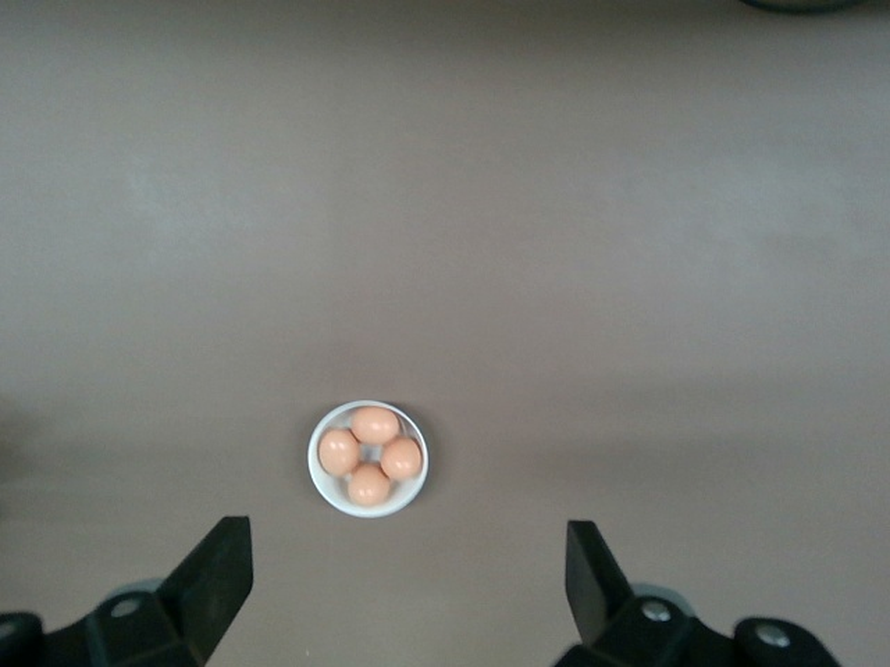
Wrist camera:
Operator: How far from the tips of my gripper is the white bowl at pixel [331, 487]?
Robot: 41.5cm
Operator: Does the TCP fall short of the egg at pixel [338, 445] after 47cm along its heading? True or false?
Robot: false
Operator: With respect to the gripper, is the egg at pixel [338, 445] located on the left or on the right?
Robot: left
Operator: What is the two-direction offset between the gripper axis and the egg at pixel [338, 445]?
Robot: 9.5cm left; 9.3cm down
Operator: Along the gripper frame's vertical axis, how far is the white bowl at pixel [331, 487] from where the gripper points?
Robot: 14.0cm down
